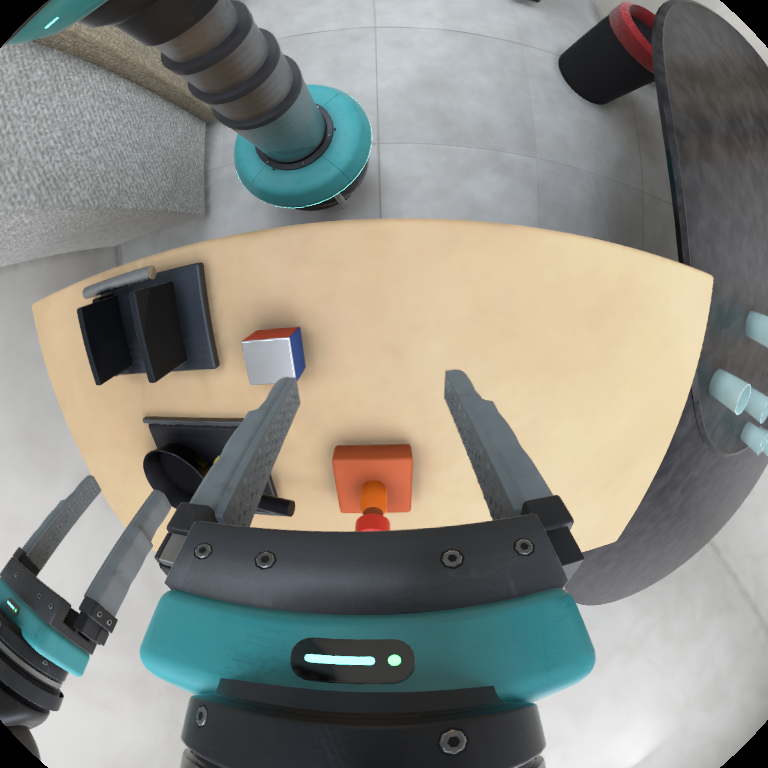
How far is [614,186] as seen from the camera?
33.92 inches

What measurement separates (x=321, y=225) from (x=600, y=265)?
1.092 feet

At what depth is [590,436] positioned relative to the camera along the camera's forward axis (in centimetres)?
39.9

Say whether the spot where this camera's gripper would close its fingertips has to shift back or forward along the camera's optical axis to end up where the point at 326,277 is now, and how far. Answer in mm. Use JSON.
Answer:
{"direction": "forward", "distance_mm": 139}

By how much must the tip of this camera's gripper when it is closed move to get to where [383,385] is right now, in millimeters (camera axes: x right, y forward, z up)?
(7, 192, 0)

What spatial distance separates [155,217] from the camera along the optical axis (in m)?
0.685

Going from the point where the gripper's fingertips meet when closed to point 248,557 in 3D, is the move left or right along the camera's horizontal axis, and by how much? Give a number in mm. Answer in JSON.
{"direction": "left", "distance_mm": 20}

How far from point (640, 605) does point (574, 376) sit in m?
2.995

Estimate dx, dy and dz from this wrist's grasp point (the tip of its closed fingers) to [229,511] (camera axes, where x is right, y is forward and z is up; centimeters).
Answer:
(-3.9, -9.0, -3.6)

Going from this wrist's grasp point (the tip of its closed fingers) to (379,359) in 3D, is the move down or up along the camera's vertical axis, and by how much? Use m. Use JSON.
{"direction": "up", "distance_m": 0.029}

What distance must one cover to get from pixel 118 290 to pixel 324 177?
1.674ft

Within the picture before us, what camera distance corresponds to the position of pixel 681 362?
34.7cm

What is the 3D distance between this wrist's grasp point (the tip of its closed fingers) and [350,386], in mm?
195

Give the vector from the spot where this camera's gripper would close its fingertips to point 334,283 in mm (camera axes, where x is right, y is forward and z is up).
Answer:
(-45, 142, 108)

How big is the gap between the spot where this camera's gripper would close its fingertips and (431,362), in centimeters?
19.2

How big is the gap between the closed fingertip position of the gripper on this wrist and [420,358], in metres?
0.187

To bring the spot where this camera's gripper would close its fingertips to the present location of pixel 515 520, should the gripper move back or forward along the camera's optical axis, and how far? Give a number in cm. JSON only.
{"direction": "back", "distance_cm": 11.0}

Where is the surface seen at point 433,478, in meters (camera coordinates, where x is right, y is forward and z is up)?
(0.071, 0.421, -0.135)

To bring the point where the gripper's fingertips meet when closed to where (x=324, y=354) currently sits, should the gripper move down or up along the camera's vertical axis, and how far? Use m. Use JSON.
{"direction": "up", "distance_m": 0.035}

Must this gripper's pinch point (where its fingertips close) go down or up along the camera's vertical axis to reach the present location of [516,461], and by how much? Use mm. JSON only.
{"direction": "down", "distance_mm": 23}
